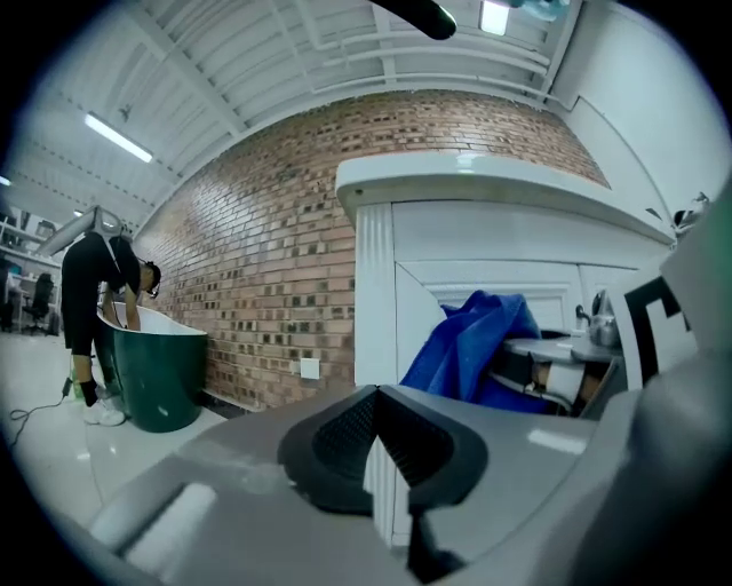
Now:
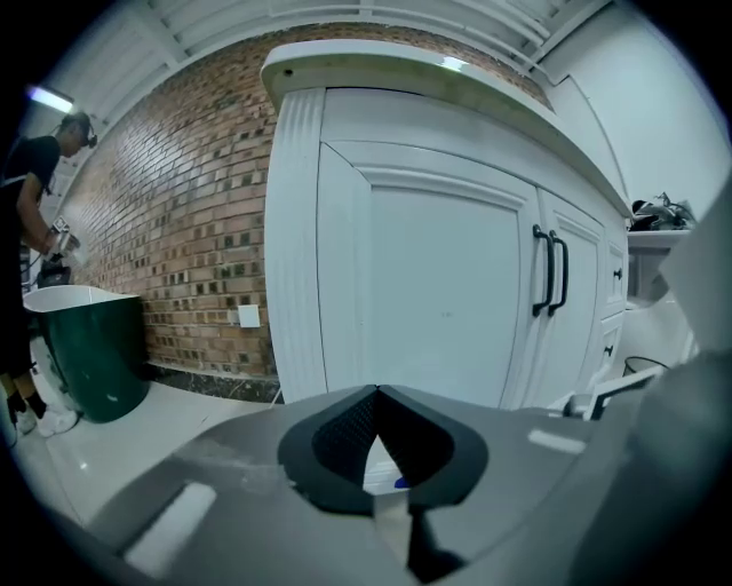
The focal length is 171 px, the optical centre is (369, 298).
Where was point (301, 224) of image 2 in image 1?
[385, 335]
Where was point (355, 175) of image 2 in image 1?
[425, 294]
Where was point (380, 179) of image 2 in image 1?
[445, 294]
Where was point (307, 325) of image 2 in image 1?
hidden
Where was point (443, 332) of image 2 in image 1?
hidden
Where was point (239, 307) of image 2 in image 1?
[301, 359]
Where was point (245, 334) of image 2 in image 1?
[304, 384]
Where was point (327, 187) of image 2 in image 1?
[404, 304]
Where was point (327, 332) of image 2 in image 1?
hidden
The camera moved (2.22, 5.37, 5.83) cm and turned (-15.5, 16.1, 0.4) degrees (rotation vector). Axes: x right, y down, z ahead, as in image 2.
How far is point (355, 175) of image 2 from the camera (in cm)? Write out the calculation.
Same point in image 1: (425, 294)
Lens distortion: too large to triangulate
Estimated depth ≈ 14.0 cm
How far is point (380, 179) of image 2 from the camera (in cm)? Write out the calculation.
Same point in image 1: (445, 294)
Lens distortion: too large to triangulate
Estimated depth ≈ 14.3 cm
